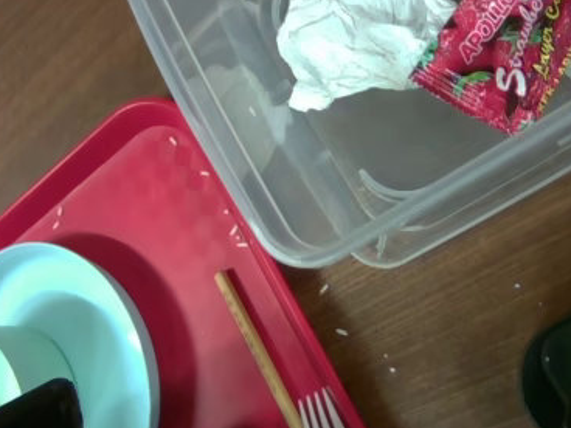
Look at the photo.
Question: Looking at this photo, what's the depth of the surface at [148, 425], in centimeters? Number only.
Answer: 28.9

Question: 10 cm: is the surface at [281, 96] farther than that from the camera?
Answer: yes

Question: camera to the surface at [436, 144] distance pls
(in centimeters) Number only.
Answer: 24.1

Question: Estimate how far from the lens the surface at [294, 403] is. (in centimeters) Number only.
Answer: 26.6

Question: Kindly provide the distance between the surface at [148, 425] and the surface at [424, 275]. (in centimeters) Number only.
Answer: 17.7

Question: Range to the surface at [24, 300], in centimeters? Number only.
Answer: 35.7

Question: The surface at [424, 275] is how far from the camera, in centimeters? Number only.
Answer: 24.3

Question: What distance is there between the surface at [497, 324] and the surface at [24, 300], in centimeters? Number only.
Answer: 30.7

